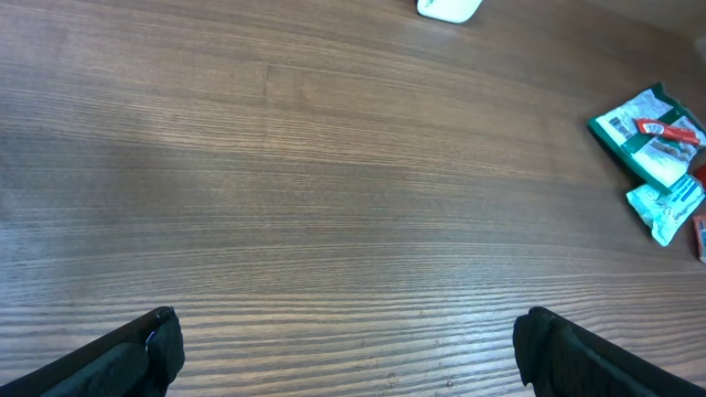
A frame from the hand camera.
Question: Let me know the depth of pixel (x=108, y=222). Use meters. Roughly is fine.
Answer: Approximately 0.25 m

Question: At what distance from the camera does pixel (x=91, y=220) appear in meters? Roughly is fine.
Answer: Approximately 0.25 m

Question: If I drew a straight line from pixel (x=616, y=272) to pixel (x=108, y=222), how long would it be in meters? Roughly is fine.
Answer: Approximately 0.53 m

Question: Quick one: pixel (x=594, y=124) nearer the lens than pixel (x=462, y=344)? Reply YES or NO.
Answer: NO

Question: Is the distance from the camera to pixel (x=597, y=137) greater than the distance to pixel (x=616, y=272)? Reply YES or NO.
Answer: YES

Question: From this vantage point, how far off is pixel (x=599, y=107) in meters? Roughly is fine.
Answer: Approximately 0.55 m

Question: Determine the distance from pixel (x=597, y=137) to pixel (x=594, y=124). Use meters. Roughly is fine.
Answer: Approximately 0.03 m

